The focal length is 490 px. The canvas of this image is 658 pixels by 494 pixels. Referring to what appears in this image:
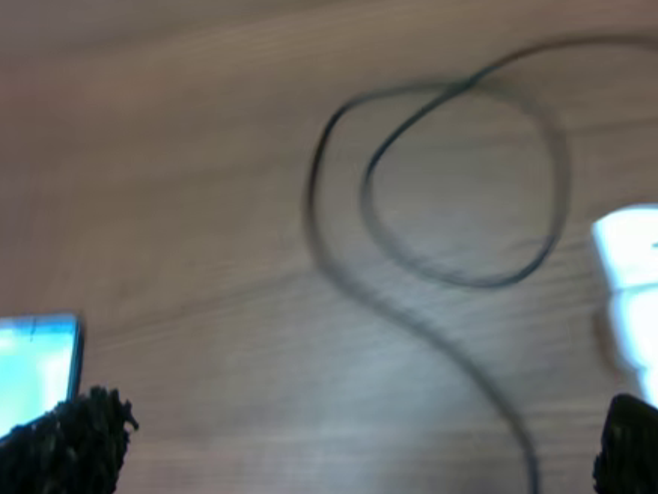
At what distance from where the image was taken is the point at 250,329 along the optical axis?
36.8 centimetres

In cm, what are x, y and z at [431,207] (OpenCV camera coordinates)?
(7.8, -3.0, 36.6)

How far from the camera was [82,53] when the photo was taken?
0.484m

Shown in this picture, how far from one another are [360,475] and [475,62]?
328mm

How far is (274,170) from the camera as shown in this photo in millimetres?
403

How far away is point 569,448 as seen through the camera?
0.986 ft

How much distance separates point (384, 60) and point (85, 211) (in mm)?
285

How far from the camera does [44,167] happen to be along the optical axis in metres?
0.451

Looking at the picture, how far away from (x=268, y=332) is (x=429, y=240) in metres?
0.137

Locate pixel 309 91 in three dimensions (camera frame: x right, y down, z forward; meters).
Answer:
(-0.016, -0.134, 0.419)

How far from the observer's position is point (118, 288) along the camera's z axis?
0.401 metres

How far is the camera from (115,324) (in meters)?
0.392

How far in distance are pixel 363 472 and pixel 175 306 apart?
185 mm

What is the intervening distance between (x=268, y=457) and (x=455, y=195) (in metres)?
0.230

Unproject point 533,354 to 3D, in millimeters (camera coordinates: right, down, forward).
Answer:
(139, 73, 321)

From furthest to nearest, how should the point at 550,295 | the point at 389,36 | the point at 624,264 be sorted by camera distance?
the point at 389,36 > the point at 550,295 > the point at 624,264

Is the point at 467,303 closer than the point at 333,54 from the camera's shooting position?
Yes

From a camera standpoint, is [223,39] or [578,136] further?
[223,39]

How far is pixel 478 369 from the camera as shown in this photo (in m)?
0.326

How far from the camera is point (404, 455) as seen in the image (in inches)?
12.62

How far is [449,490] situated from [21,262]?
38.0 centimetres

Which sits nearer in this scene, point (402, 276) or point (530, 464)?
point (530, 464)

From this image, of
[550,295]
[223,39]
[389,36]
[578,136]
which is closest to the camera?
[550,295]
